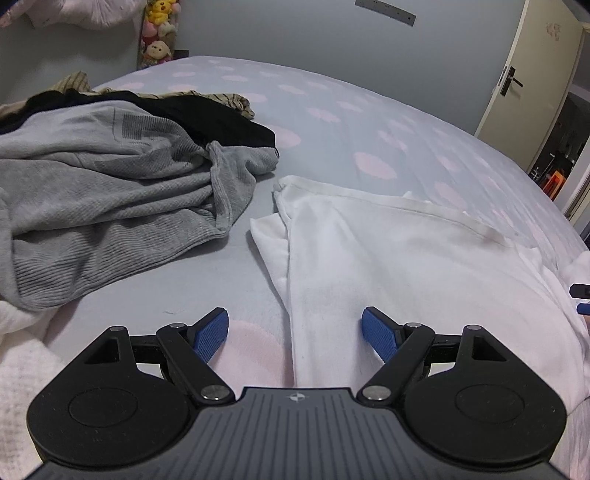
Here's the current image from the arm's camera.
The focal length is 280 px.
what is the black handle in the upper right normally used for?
opening and closing the door
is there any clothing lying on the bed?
yes, there is
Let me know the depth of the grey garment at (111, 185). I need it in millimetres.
165 millimetres
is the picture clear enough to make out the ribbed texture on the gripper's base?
yes, the image is sharp enough there to see the ridges clearly.
